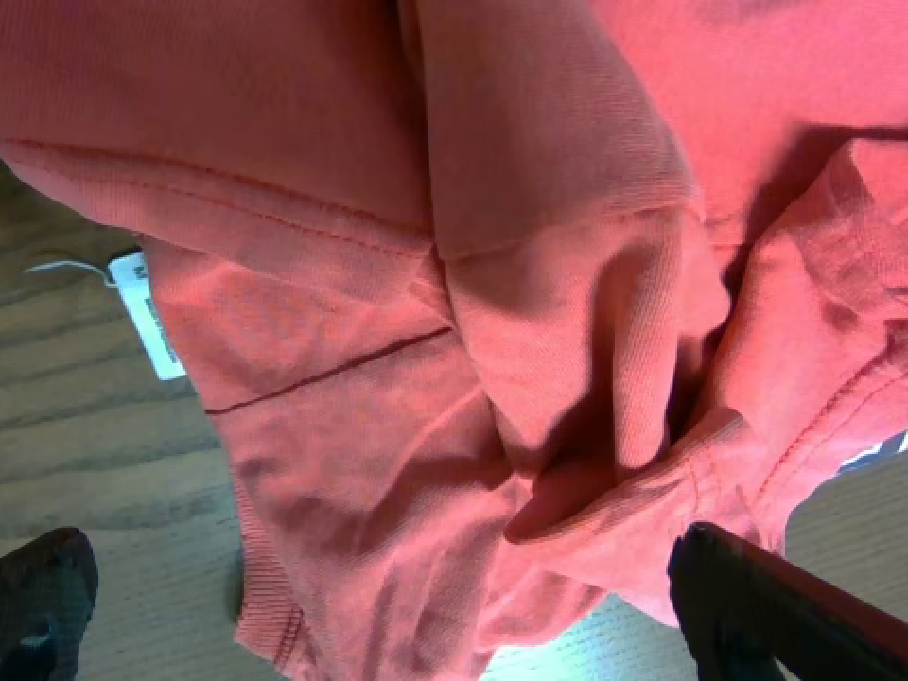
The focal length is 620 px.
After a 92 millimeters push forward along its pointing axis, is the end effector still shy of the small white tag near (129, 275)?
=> no
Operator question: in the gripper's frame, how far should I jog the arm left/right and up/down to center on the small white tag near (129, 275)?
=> Shift 2.4 inches left and 0.9 inches up.
